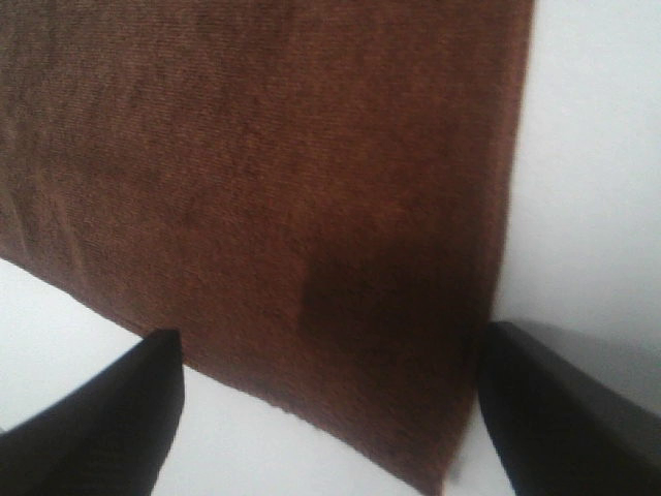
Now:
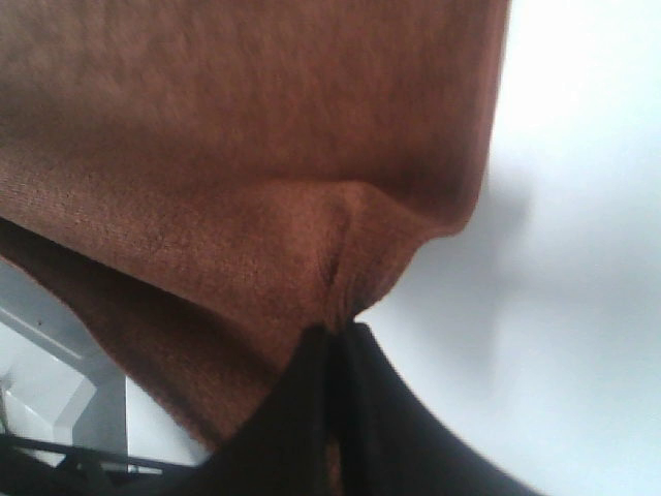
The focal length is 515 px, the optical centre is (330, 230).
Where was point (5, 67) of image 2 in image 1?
out of view
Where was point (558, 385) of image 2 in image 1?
out of view
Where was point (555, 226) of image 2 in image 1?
out of view
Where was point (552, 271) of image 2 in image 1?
out of view
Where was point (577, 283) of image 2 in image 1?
out of view
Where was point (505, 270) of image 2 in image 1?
out of view
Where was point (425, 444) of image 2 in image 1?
on the gripper
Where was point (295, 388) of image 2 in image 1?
on the gripper
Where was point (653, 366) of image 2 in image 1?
out of view
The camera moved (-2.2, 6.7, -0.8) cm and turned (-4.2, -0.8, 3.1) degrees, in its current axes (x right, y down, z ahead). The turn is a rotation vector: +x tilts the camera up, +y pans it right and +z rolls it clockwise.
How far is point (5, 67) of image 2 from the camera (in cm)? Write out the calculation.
Match in image 1: out of view, so can't triangulate
Depth ≈ 26.2 cm
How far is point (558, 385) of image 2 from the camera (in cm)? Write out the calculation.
Match in image 1: out of view, so can't triangulate
Depth ≈ 15.5 cm
